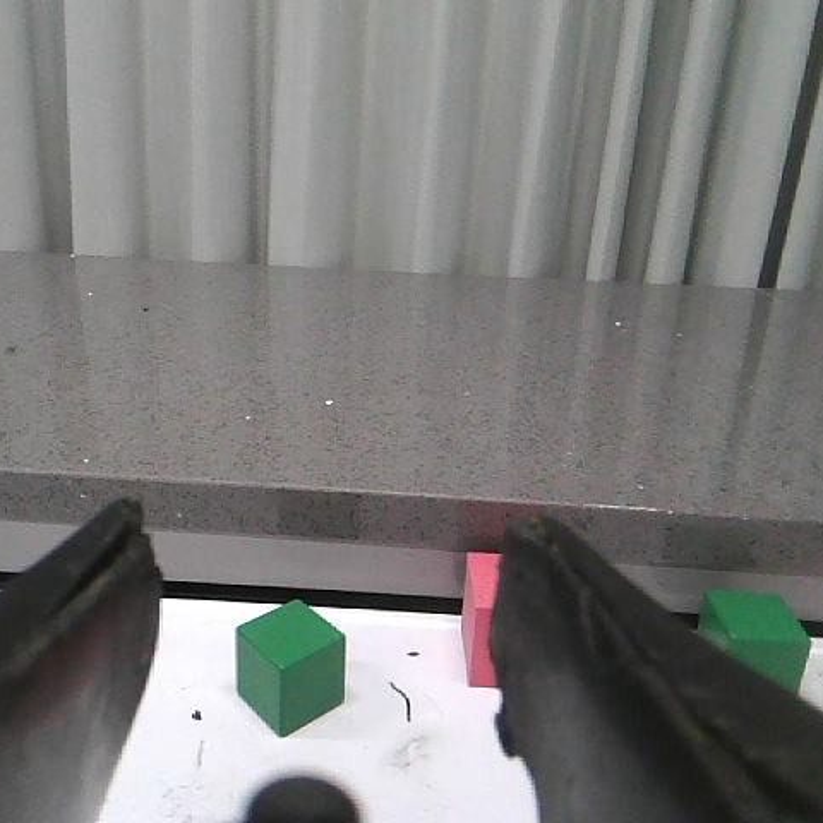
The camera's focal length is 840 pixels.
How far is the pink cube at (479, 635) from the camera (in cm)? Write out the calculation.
Real size ≈ 8.2 cm
Endpoints: (478, 685), (481, 553)
Size in the image = √((481 - 478)² + (685 - 553)²) = 132 px
Distance = focal length · real size / size in the image = 840 · 8.2 / 132 = 52.2 cm
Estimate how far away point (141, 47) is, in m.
1.114
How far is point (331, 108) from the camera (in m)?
1.109
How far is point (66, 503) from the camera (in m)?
0.595
